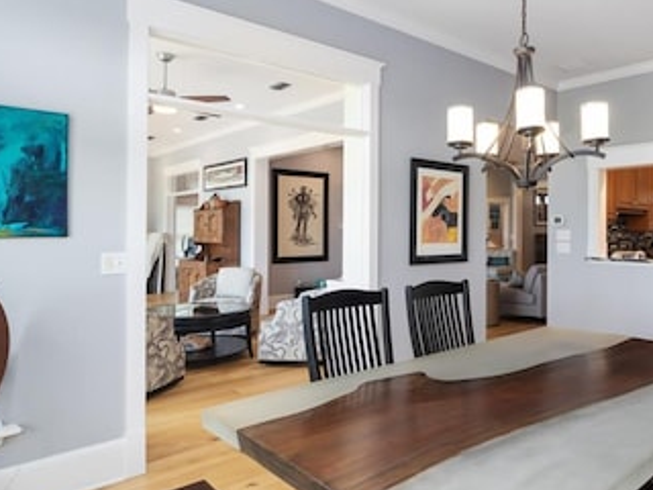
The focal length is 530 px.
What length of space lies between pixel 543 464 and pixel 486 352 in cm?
112

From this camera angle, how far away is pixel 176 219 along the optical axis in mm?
10451

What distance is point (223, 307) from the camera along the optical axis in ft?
18.9

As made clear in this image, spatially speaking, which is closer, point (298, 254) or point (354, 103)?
point (354, 103)

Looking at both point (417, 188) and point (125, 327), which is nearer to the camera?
point (125, 327)

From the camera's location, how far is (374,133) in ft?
12.6

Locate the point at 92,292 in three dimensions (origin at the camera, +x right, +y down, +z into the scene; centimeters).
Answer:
(-110, 23, 291)

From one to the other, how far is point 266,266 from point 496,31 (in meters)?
5.15

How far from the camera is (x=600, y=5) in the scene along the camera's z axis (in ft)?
10.9

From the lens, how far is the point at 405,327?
405 cm

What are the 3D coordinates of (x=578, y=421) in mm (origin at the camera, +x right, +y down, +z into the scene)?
(763, 532, 1497)

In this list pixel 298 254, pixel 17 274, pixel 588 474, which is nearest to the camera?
pixel 588 474

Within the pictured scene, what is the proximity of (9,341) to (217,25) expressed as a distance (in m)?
1.89

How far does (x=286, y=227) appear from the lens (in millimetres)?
8472

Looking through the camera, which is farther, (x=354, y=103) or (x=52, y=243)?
(x=354, y=103)

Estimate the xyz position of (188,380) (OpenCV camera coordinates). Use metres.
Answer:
(-1.10, 1.14, 4.90)

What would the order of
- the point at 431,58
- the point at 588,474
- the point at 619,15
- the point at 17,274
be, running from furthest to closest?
1. the point at 431,58
2. the point at 619,15
3. the point at 17,274
4. the point at 588,474

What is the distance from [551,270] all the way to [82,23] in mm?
4500

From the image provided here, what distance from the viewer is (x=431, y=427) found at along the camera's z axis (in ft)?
4.93

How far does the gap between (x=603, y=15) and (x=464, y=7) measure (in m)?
1.02

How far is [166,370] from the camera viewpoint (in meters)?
4.54

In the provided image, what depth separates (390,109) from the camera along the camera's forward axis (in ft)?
13.0

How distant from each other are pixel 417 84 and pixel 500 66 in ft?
3.61
